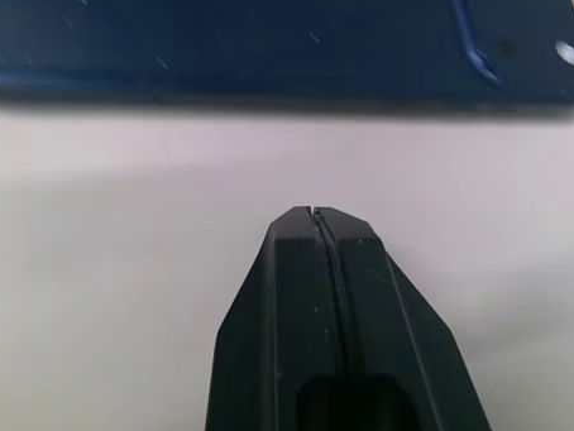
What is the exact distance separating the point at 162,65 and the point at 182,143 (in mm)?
18

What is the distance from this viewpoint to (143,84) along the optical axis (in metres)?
0.10

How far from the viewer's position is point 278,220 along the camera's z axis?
8.5 centimetres

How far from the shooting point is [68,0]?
0.342 ft

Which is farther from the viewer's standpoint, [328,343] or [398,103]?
[398,103]

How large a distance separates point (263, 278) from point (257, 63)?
0.06 metres

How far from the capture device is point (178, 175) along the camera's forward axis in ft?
0.34

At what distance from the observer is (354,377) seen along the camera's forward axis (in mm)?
59

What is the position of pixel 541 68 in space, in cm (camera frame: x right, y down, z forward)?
(7.3, -4.2, 14.3)

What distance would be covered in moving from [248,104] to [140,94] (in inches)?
0.98

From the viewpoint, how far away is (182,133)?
0.11 m

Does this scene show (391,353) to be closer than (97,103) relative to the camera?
Yes

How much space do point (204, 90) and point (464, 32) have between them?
7.7cm

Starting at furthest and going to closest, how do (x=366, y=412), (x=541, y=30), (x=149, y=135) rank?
(x=541, y=30)
(x=149, y=135)
(x=366, y=412)

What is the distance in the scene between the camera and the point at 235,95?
0.11m

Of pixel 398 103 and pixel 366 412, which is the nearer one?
pixel 366 412

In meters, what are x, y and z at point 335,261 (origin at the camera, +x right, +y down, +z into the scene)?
(0.007, 0.006, 0.072)

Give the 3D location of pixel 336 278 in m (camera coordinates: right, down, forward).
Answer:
(0.007, 0.009, 0.069)

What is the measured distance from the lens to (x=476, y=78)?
0.444ft

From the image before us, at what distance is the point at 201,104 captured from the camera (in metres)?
0.11

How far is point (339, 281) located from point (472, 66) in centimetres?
9.4

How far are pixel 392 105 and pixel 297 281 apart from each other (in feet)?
0.24

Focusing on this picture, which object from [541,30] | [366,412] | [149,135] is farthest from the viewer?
[541,30]
